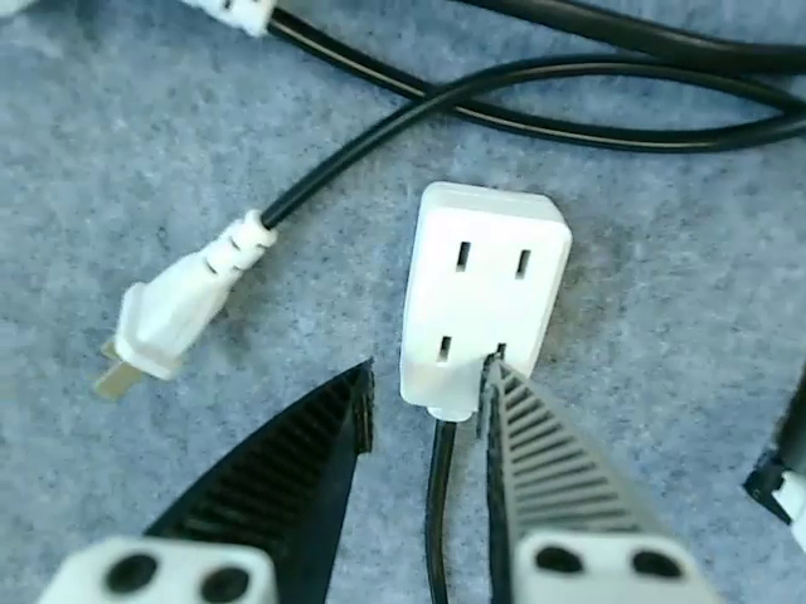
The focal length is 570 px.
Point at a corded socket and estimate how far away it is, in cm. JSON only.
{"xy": [491, 248], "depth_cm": 13.5}
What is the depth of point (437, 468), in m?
0.175
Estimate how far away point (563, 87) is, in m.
0.132
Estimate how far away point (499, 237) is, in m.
0.133
